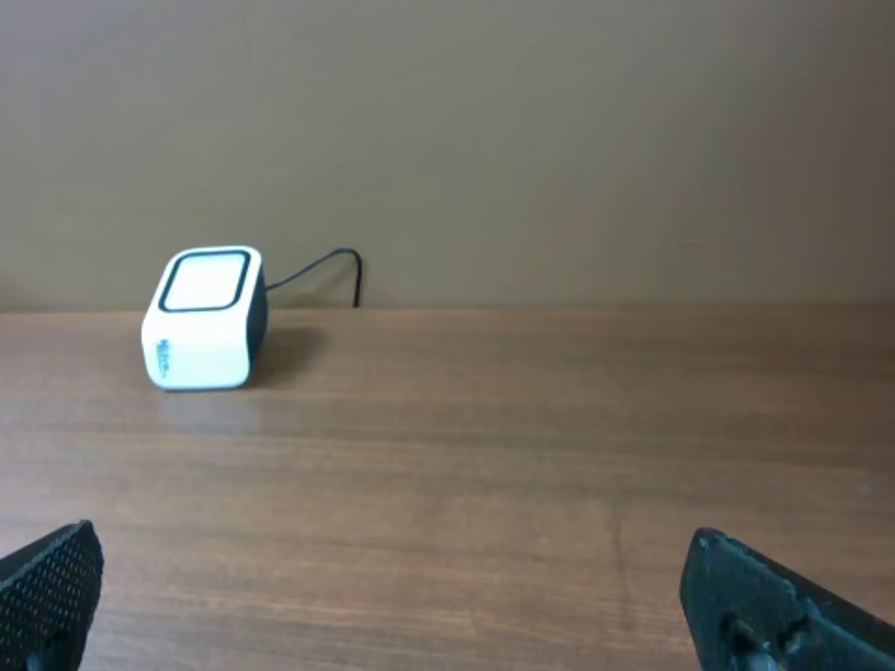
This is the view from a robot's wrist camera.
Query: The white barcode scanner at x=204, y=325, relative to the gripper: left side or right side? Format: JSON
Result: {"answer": "left"}
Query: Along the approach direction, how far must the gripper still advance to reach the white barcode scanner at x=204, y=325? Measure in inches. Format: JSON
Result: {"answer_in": 14.7}
